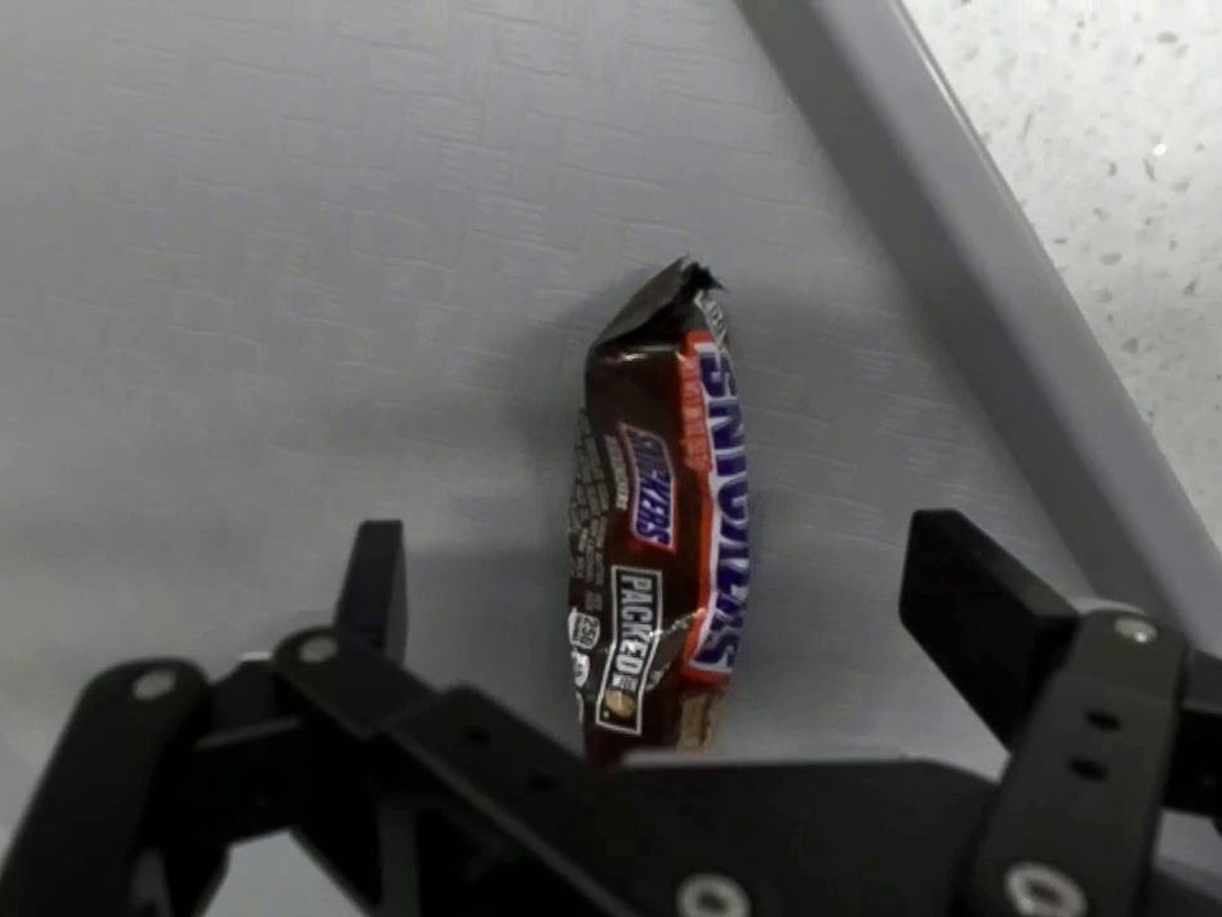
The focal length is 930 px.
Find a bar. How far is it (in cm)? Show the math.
Pixel: (657, 549)
Edges: (568, 511), (749, 511)
Span in the image = 749 − 568 = 181 px
Physical span ≈ 3.8 cm
Distance = focal length × physical span / span in the image = 930 × 3.8 / 181 = 19.5 cm
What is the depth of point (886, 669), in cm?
21.1
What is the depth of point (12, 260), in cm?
21.9
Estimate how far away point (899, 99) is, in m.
0.159
